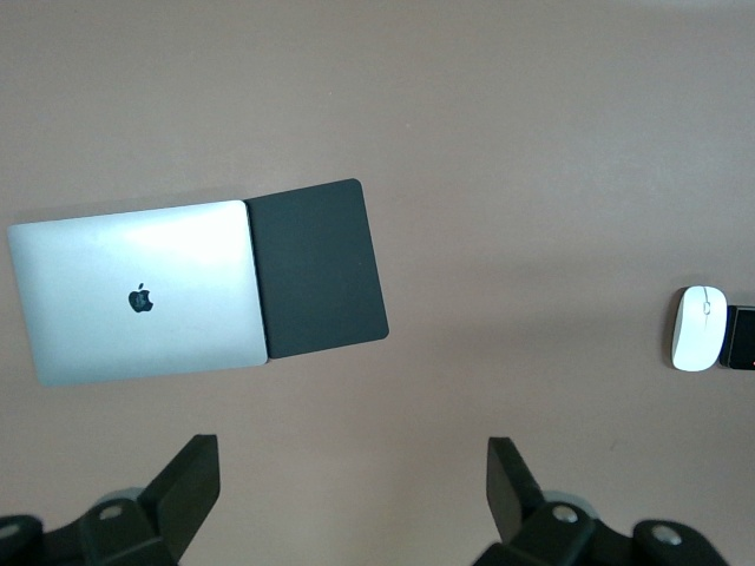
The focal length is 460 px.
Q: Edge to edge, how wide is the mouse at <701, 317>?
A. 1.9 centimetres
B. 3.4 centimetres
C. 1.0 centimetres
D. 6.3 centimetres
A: D.
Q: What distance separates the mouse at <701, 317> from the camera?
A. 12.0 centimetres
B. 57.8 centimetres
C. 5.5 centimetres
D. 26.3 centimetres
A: B.
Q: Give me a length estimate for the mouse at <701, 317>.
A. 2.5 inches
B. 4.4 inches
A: B.
